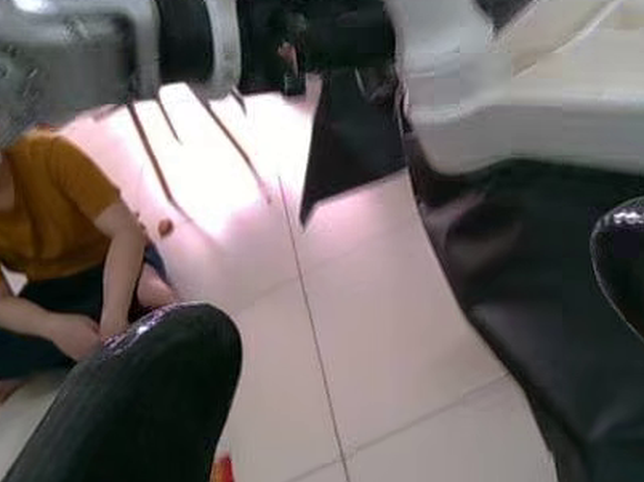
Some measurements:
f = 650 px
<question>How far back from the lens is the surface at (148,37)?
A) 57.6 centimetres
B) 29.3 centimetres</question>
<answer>B) 29.3 centimetres</answer>
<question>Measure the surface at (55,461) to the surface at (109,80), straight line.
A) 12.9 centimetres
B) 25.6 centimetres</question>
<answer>B) 25.6 centimetres</answer>
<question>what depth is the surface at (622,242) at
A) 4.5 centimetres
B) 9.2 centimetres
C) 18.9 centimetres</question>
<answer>B) 9.2 centimetres</answer>
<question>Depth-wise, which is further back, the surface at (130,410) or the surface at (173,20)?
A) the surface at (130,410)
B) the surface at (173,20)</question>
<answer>B) the surface at (173,20)</answer>
